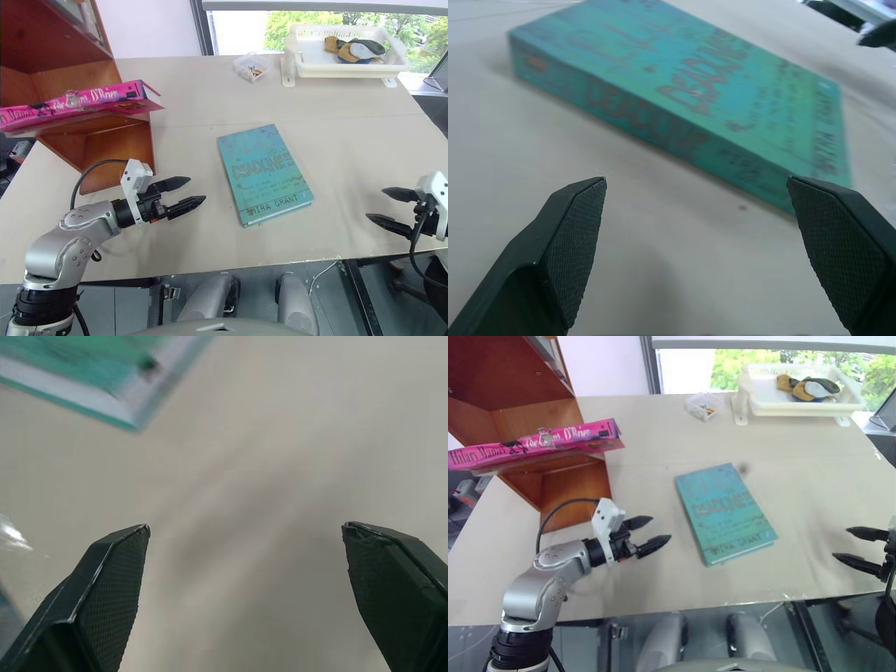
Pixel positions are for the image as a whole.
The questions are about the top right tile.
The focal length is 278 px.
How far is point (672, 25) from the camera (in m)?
0.243
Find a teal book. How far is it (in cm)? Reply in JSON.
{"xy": [686, 92], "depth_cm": 17.1}
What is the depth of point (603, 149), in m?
0.159
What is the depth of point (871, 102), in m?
0.338
